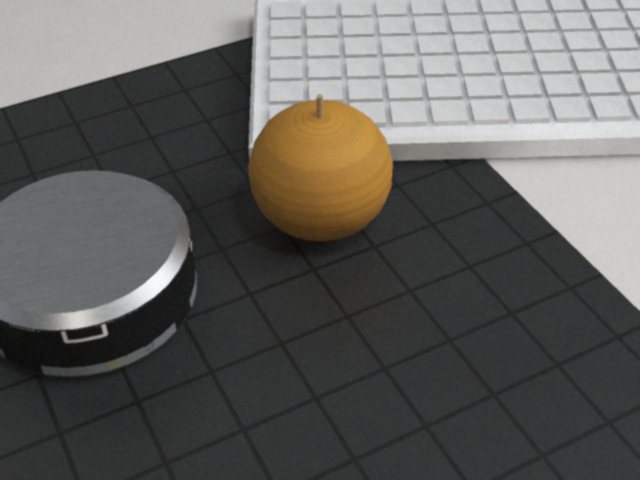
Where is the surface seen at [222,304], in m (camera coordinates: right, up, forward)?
(-0.039, -0.026, 0.368)

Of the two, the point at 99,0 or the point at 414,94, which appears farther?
the point at 99,0

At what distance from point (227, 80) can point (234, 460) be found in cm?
22.8

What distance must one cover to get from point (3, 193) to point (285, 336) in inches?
6.12

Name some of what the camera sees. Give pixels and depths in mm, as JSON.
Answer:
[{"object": "can", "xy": [91, 273], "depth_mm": 333}]

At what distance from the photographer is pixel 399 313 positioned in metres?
0.364

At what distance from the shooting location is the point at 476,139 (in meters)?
0.422

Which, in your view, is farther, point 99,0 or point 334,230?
point 99,0

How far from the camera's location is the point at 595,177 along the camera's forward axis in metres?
0.422

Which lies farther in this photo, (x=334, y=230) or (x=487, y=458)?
(x=334, y=230)

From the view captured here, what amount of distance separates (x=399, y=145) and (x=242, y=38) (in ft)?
0.446

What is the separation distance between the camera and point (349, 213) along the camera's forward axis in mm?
364

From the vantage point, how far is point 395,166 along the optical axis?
429mm

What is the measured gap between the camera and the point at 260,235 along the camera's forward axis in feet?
1.301

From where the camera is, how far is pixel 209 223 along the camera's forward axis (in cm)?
40.2

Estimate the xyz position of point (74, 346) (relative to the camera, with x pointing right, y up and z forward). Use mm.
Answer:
(-87, -38, 326)

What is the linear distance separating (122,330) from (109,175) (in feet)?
0.244

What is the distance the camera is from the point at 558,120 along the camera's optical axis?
0.427 metres
